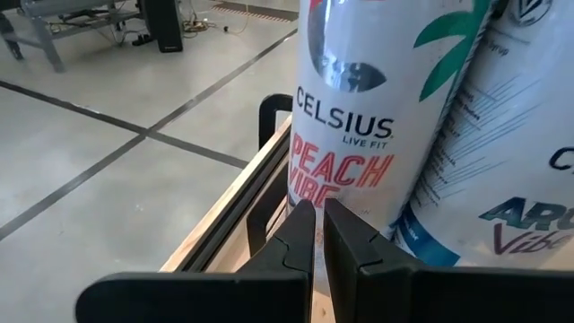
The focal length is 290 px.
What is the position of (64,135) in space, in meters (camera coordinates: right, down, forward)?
(-1.472, -0.189, 1.883)

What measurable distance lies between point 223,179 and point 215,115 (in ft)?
2.36

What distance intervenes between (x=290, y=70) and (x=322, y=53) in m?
2.92

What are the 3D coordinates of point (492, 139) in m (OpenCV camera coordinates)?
(0.060, -0.007, 0.085)

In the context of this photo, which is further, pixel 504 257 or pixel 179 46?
pixel 179 46

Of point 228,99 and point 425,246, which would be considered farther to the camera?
point 228,99

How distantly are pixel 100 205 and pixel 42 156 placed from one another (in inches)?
24.87

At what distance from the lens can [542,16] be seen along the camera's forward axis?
2.66 inches

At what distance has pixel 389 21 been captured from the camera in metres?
0.07

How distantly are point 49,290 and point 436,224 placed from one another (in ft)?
4.86

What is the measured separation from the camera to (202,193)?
154.4 centimetres

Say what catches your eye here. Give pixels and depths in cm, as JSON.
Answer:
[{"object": "Peach Vibe can", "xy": [345, 117], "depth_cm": 9.1}]

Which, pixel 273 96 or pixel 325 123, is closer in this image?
pixel 325 123

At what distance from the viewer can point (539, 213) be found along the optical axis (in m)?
0.09

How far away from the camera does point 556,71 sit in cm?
6.8

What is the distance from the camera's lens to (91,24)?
294.9 cm

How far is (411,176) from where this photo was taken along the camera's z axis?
4.26 inches

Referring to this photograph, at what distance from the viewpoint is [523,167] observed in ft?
0.27
